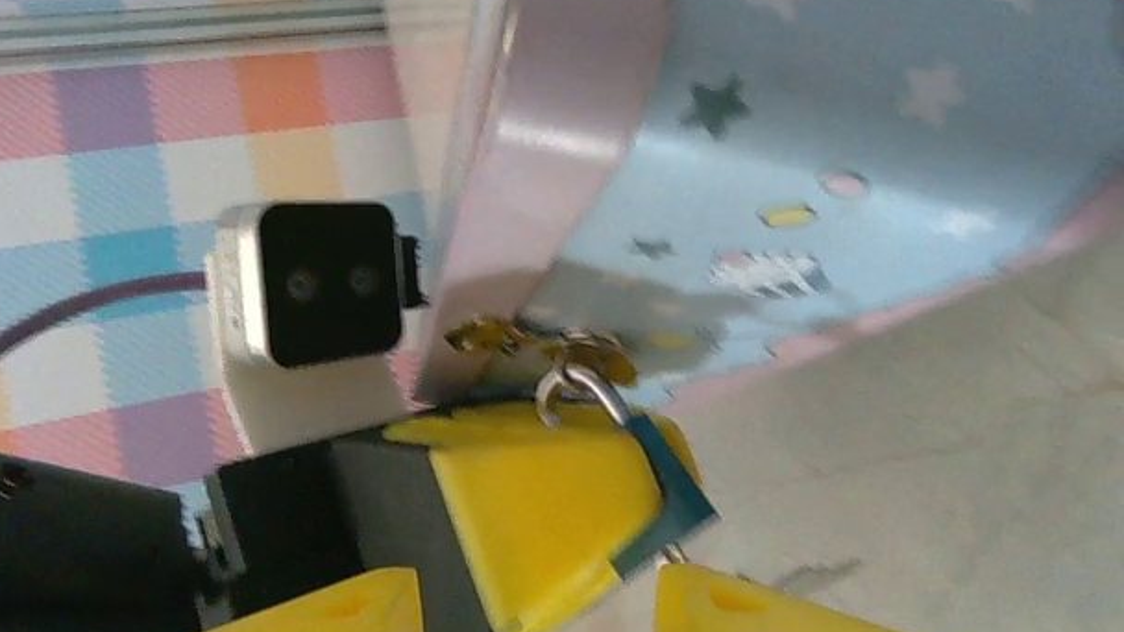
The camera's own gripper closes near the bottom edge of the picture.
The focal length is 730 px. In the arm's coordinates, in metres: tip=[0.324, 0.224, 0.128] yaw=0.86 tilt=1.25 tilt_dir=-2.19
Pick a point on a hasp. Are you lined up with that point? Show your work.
Hasp: pixel (496, 333)
Spot straight below the gripper: right of the image
Offset right in the image: about -0.055 m
Offset up in the image: about 0.007 m
Image right, in the arm's axes = (cos(yaw), sin(yaw)) = (cos(0.86), sin(0.86)) = (0.652, 0.758)
Image up, in the arm's axes = (-sin(yaw), cos(yaw)) = (-0.758, 0.652)
Move = offset right * image right + offset up * image up = -0.055 * (0.652, 0.758) + 0.007 * (-0.758, 0.652) = (-0.041, -0.037) m
Target = tip + move = (0.324, 0.224) + (-0.041, -0.037) = (0.283, 0.187) m
Length of the move = sqrt((-0.041)^2 + (-0.037)^2) = 0.055 m
Lined up (within 0.02 m)? 0.055 >= 0.02, so no
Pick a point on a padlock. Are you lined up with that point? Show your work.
Padlock: pixel (679, 509)
Spot straight below the gripper: right of the image
Offset right in the image: about -0.023 m
Offset up in the image: about -0.017 m
Image right, in the arm's axes = (cos(yaw), sin(yaw)) = (cos(0.86), sin(0.86)) = (0.652, 0.758)
Image up, in the arm's axes = (-sin(yaw), cos(yaw)) = (-0.758, 0.652)
Move = offset right * image right + offset up * image up = -0.023 * (0.652, 0.758) + (-0.017) * (-0.758, 0.652) = (-0.002, -0.029) m
Target = tip + move = (0.324, 0.224) + (-0.002, -0.029) = (0.322, 0.195) m
Length of the move = sqrt((-0.002)^2 + (-0.029)^2) = 0.029 m
Lined up (within 0.02 m)? 0.029 >= 0.02, so no
